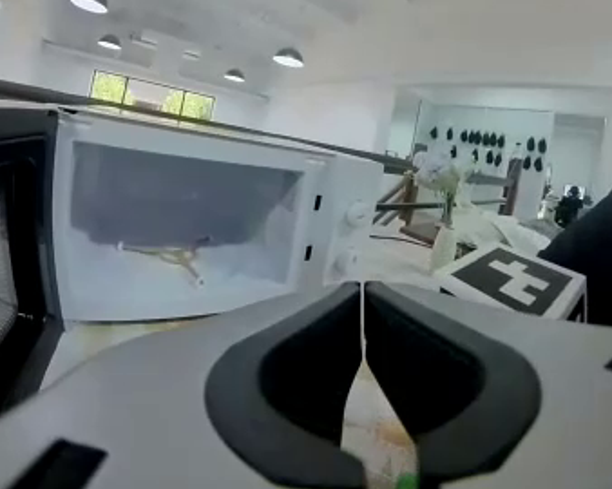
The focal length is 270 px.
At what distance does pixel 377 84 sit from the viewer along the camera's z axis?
12.527ft

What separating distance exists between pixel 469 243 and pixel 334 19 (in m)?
4.99

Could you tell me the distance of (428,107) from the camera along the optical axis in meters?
4.75

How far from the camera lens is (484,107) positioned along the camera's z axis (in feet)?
13.00

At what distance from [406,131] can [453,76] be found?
2.11 m

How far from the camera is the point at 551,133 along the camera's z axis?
3171 mm

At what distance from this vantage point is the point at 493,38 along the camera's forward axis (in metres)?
2.20

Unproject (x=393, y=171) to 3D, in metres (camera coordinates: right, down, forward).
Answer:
(0.387, -0.315, 1.144)

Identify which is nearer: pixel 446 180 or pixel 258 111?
pixel 446 180

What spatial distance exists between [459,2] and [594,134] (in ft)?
10.32

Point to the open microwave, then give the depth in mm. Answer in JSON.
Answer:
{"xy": [172, 212], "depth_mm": 503}

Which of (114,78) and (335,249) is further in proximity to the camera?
(114,78)

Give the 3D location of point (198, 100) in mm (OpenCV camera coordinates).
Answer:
(-2559, -3049, 5529)

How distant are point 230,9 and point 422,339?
602.7cm

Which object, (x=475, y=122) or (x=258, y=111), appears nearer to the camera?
(x=475, y=122)

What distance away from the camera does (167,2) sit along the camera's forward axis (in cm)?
377.8

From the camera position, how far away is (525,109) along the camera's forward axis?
3.39m

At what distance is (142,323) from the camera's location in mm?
367
